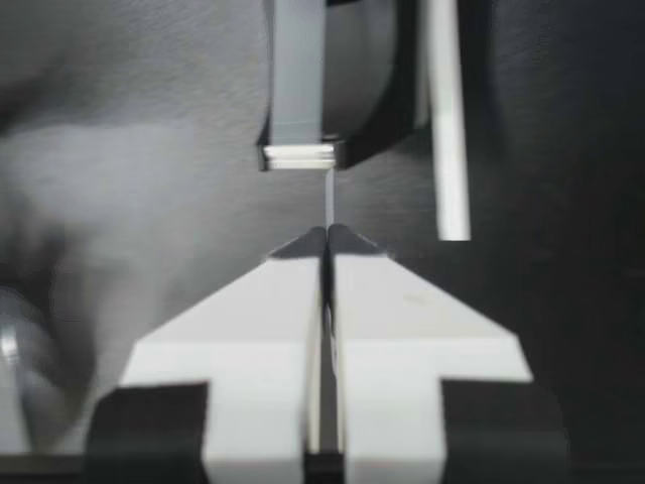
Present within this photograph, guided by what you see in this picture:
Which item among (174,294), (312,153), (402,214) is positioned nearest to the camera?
(312,153)

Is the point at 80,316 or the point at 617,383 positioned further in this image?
the point at 80,316

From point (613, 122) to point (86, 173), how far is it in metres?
0.269

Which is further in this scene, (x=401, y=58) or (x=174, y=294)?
(x=174, y=294)

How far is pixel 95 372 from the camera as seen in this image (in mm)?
397

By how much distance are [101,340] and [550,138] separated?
0.281 meters

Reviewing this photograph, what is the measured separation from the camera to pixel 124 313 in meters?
0.371

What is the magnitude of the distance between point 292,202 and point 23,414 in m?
0.275

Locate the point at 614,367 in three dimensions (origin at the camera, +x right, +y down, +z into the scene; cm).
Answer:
(11.2, 4.4, 24.3)

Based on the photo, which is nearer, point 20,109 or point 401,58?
point 401,58

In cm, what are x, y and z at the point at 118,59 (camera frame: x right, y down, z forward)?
(-10.2, -9.8, 32.7)

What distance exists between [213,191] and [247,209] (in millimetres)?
22

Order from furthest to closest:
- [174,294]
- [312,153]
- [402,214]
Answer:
[174,294] → [402,214] → [312,153]

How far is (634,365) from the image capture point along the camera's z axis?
0.784 feet

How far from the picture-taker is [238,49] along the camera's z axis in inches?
11.36

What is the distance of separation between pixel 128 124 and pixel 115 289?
97 mm

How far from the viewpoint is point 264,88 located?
0.943 ft

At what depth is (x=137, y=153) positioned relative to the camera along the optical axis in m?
0.336

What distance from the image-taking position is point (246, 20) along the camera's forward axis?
0.283 metres

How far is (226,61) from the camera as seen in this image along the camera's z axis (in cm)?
29.4

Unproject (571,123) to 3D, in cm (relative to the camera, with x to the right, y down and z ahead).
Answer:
(9.0, -4.6, 22.9)

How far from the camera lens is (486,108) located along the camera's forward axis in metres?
0.242

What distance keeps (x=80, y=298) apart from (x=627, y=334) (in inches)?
11.75
